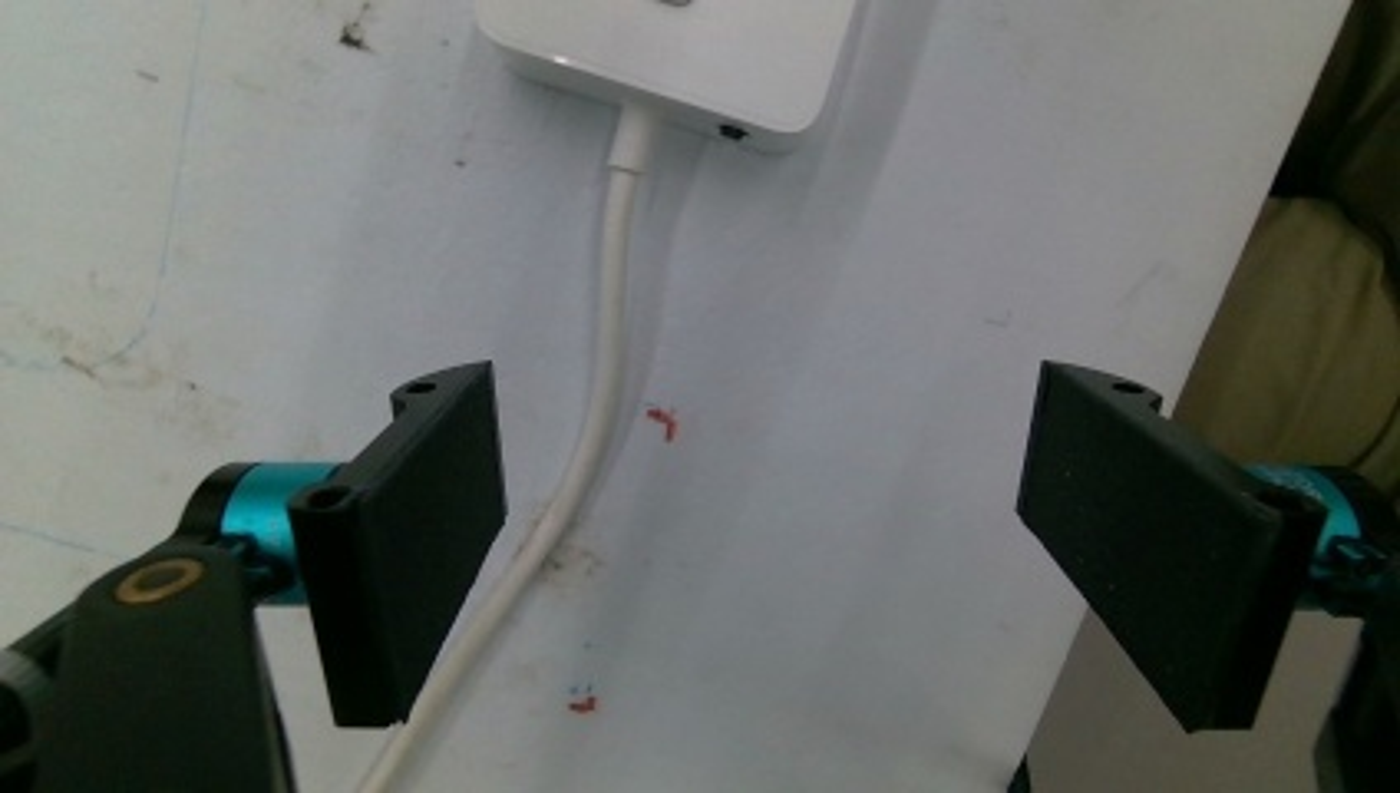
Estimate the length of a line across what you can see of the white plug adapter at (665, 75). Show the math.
Physical size ≈ 8.1 cm
Opposite edges: (523, 75), (833, 75)
Size in the image = 833 − 523 = 310 px
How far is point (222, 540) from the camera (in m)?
0.078
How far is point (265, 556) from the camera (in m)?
0.078
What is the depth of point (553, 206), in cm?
20.2
